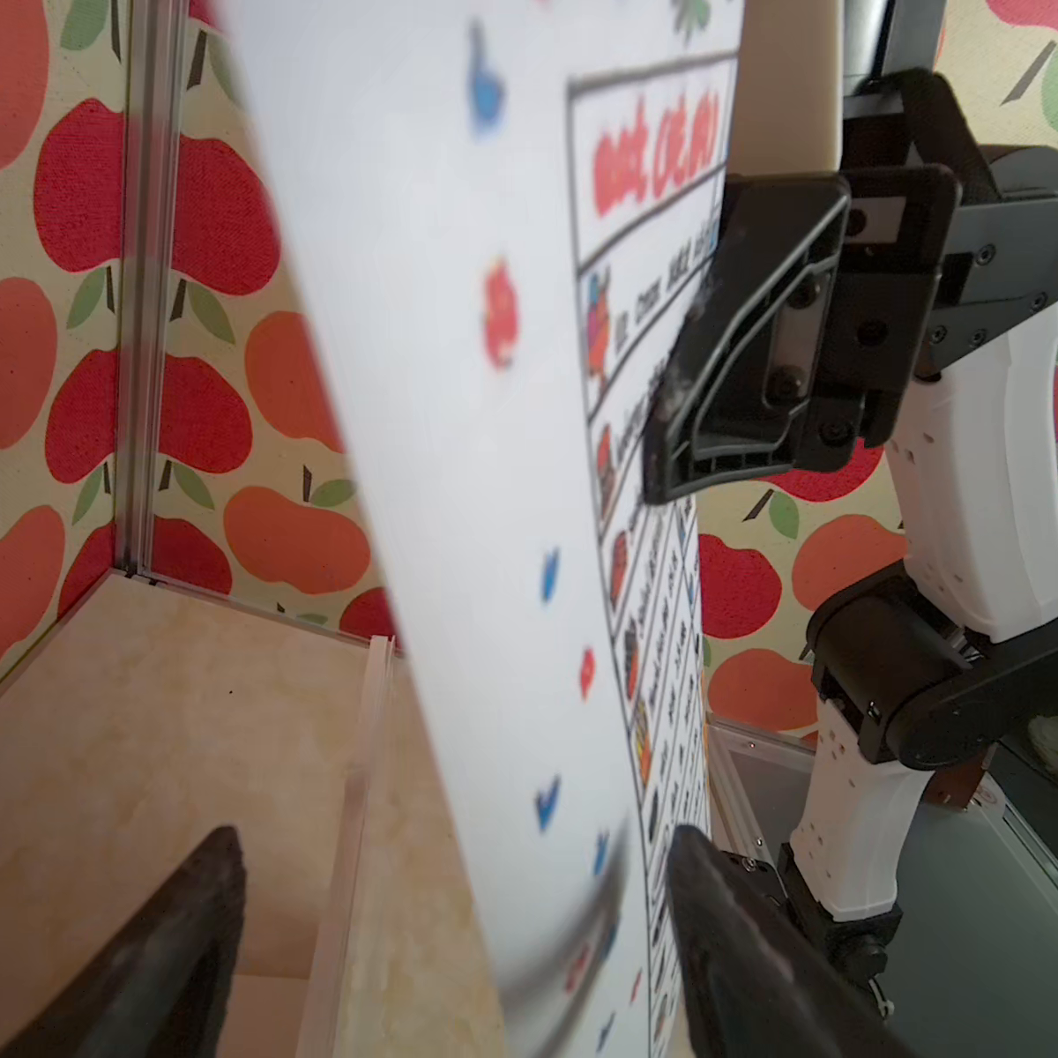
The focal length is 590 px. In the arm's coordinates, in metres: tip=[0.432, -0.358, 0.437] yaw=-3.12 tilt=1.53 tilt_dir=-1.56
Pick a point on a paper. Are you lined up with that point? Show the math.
Paper: pixel (495, 152)
Spot straight below the gripper: (458, 853)
Error right in the picture: about -0.022 m (measured in the arm's xy plane; from this camera angle, the point appears right of the landing spot)
Error up in the picture: about -0.007 m (measured in the arm's xy plane; from this camera angle, the point appears above the landing spot)
Picture right, in the arm's axes = (cos(yaw), sin(yaw)) = (cos(-3.12), sin(-3.12)) = (-1.000, -0.022)
Picture up, in the arm's axes = (-sin(yaw), cos(yaw)) = (0.022, -1.000)
Move = error right * picture right + error up * picture up = -0.022 * (-1.000, -0.022) + (-0.007) * (0.022, -1.000) = (0.022, 0.007) m
New position = tip + move = (0.432, -0.358) + (0.022, 0.007) = (0.454, -0.351) m
Length of the move = sqrt(0.022^2 + 0.007^2) = 0.023 m
Lined up (within 0.02 m)? 0.023 >= 0.02, so no
